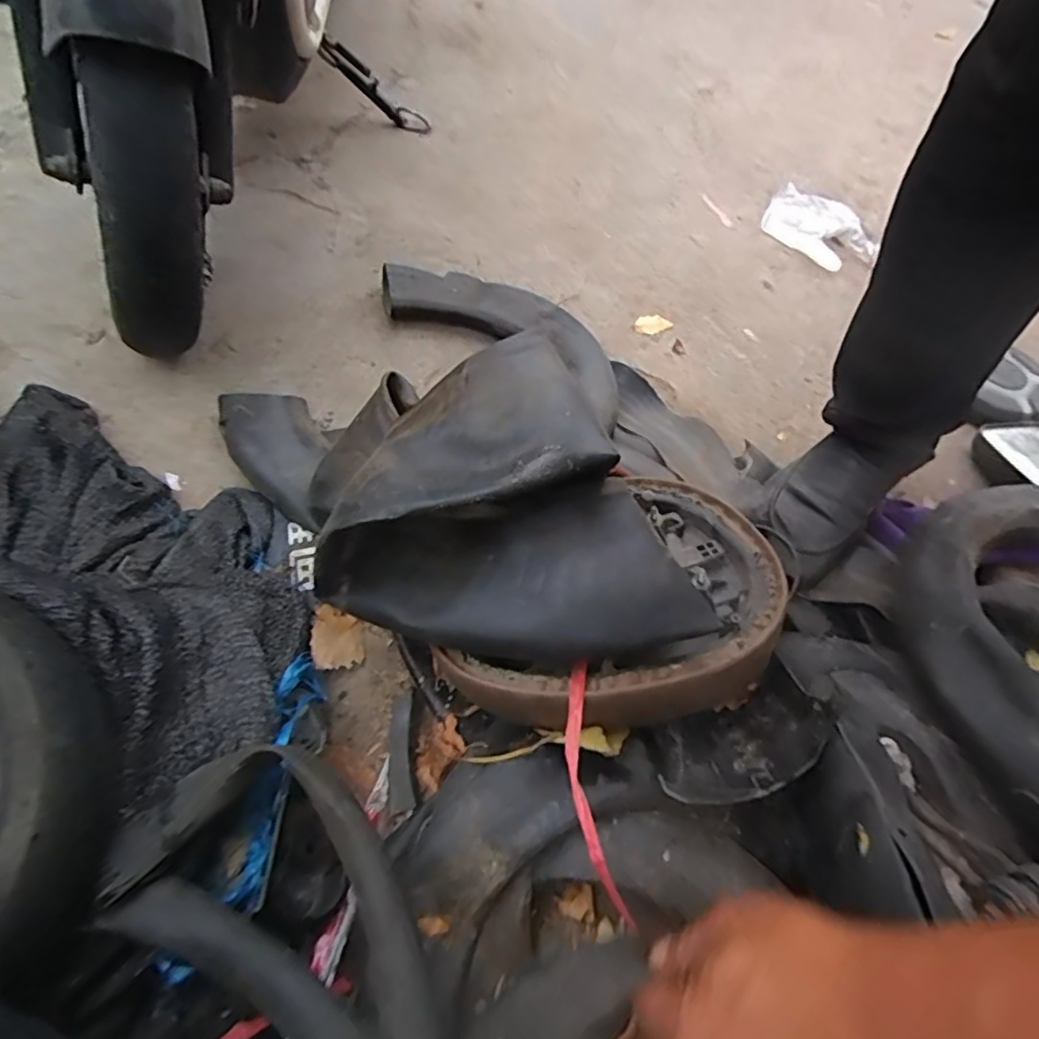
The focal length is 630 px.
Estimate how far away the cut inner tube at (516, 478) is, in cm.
45.1
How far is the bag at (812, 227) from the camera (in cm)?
96.7
